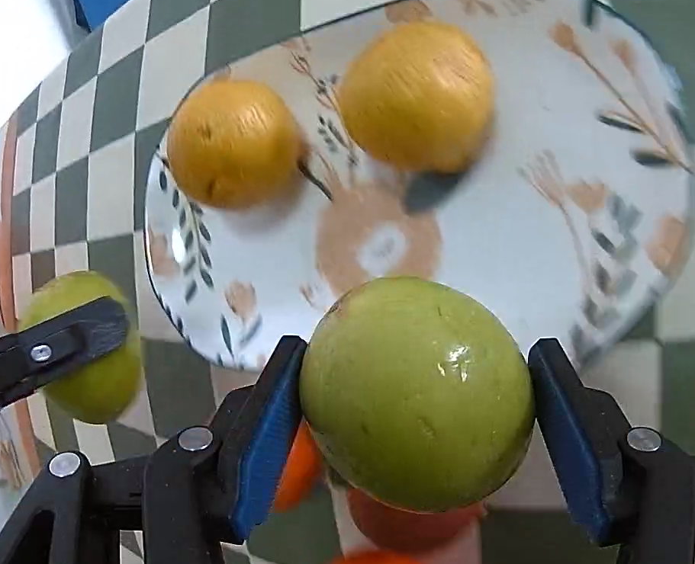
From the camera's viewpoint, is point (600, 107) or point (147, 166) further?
point (147, 166)

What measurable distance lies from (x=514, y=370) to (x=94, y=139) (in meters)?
0.39

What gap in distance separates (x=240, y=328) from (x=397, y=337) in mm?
167

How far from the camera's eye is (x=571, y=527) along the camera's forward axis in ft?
0.58

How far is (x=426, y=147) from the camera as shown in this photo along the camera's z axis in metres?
0.15

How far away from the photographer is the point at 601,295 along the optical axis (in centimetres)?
15.1

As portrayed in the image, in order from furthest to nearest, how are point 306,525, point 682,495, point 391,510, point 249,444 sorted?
point 306,525, point 391,510, point 249,444, point 682,495

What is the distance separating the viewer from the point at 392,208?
0.20 m

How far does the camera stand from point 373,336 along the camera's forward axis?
0.308ft

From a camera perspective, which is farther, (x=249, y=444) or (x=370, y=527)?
(x=370, y=527)

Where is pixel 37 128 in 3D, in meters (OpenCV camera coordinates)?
(-0.369, -0.161, 0.440)

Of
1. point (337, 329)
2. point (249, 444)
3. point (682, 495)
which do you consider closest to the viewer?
point (682, 495)

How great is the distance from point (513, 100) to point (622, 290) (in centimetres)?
8.8

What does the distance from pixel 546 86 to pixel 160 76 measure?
0.891 ft

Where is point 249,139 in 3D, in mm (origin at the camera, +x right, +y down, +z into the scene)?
(-42, -57, 184)

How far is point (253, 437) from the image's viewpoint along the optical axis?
8.1 cm

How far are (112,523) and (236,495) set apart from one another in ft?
0.08

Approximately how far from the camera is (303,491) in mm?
223

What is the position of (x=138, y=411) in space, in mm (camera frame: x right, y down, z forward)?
(-165, 104, 334)

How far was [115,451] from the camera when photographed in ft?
1.20

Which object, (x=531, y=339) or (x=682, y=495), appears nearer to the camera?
(x=682, y=495)

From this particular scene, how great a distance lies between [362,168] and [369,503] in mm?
144

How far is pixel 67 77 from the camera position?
0.40 meters
